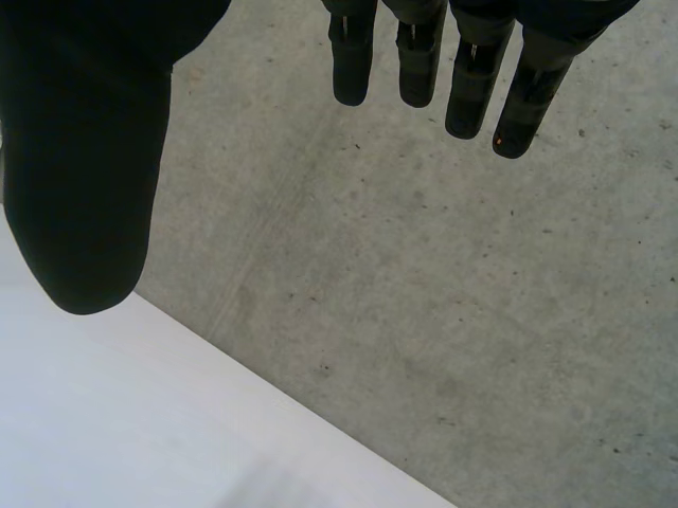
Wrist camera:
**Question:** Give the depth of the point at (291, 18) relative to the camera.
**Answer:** Roughly 70.2 centimetres.

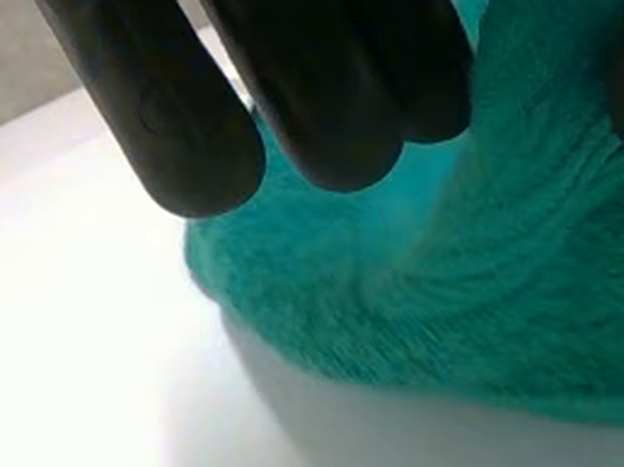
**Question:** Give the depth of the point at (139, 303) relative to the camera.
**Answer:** Roughly 32.4 centimetres.

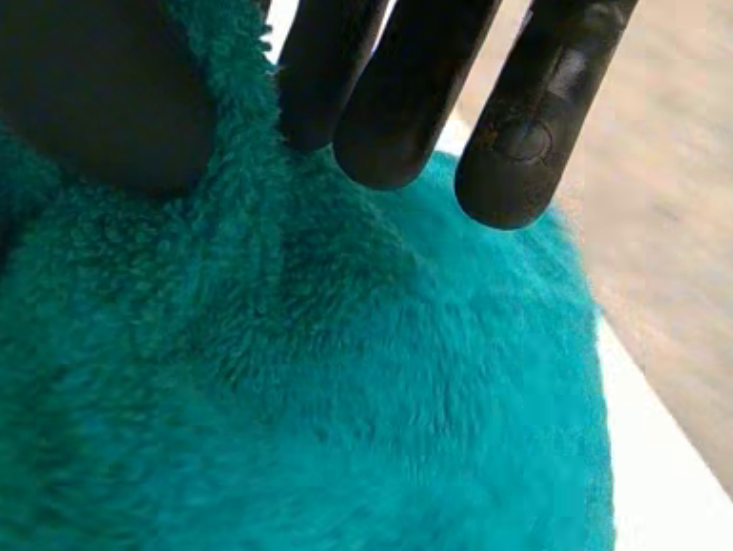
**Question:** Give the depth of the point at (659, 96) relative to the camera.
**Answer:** Roughly 71.3 centimetres.

